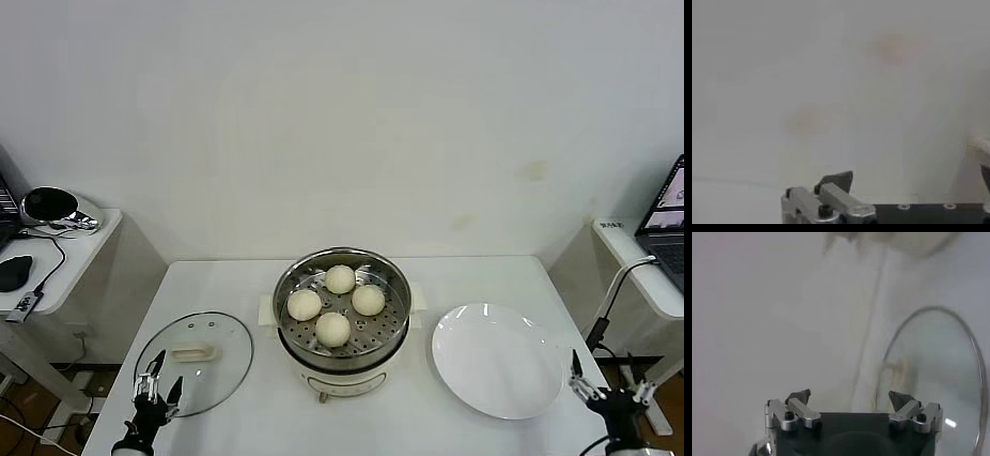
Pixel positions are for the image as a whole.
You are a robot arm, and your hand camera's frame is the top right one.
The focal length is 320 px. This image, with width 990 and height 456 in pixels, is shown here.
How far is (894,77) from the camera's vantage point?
26.29 inches

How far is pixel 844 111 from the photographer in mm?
677

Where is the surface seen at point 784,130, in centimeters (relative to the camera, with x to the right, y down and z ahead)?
(-11.0, 3.7, 68.1)

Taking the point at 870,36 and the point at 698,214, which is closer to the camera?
the point at 698,214

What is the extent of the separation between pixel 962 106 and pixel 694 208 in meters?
0.54

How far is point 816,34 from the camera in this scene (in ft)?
2.14

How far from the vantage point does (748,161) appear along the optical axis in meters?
0.69

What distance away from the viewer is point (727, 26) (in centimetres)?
64.7

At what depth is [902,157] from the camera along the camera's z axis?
696 millimetres

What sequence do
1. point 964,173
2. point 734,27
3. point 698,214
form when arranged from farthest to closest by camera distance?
1. point 964,173
2. point 734,27
3. point 698,214

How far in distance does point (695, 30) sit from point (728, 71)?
0.09 metres

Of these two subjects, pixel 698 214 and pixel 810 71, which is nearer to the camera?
pixel 698 214

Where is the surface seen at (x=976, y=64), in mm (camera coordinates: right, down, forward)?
(298, -105, 665)

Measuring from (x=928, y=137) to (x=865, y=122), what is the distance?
146mm

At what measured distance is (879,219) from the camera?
6.19 inches

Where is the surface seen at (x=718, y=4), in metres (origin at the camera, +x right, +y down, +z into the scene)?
(-0.222, -0.200, 0.640)

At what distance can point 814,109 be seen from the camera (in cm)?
67.5

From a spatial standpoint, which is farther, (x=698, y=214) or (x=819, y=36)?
(x=819, y=36)

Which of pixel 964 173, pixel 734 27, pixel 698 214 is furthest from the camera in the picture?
pixel 964 173

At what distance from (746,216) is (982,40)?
1.874 feet

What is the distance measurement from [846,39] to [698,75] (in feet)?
0.94

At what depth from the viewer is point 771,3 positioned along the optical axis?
2.103 feet

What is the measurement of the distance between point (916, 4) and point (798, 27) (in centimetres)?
24.3
